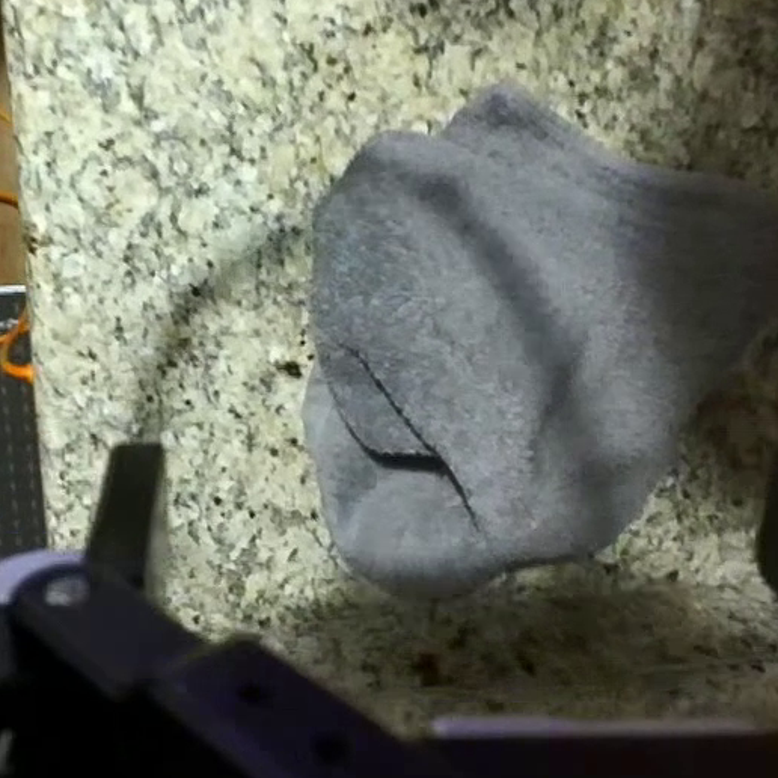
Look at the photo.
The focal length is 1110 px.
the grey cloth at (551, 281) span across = 0.199 m
